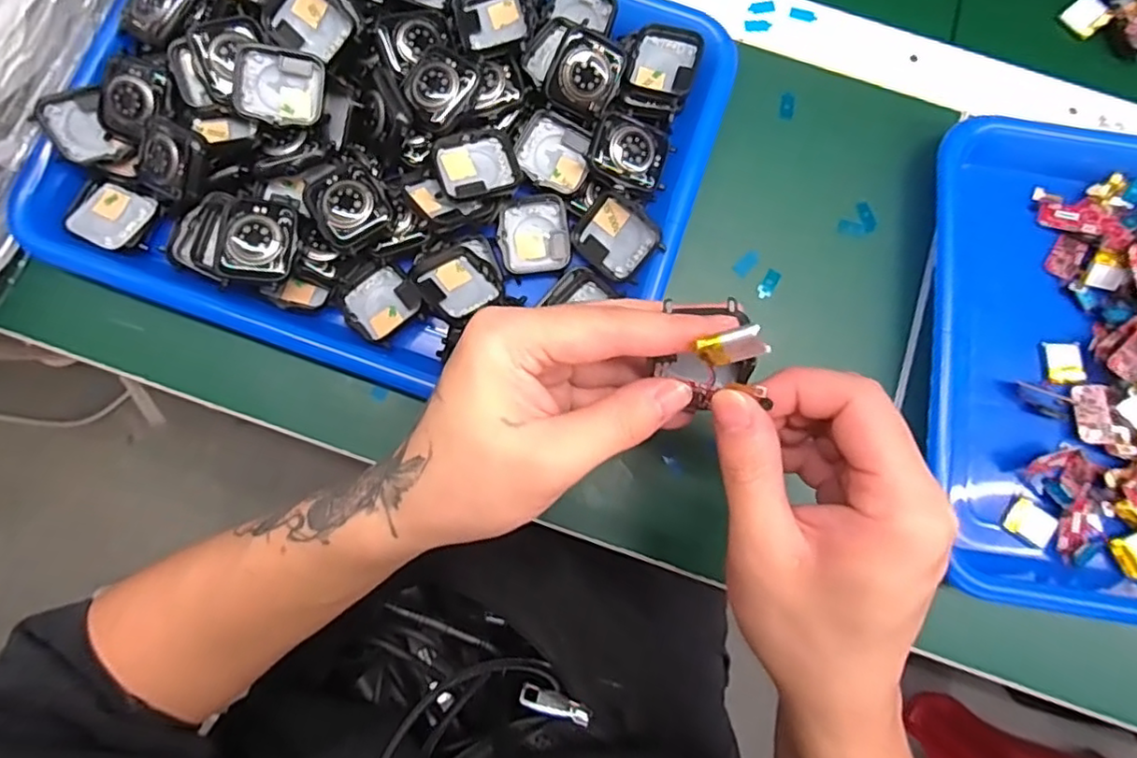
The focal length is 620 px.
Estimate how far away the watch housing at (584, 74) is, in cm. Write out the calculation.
Edges: (602, 37), (569, 112)
True span ≈ 4.4 cm
Span in the image = sqrt((602 - 569)^2 + (112 - 37)^2) = 82 px
Distance = focal length * true span / span in the image = 620 * 4.4 / 82 = 33.3 cm
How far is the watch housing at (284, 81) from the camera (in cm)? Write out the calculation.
Edges: (232, 87), (325, 87)
True span ≈ 4.7 cm
Span in the image = 325 - 232 = 93 px
Distance = focal length * true span / span in the image = 620 * 4.7 / 93 = 31.3 cm
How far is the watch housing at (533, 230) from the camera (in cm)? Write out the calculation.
Edges: (533, 195), (533, 274)
True span ≈ 4.3 cm
Span in the image = 274 - 195 = 79 px
Distance = focal length * true span / span in the image = 620 * 4.3 / 79 = 33.7 cm
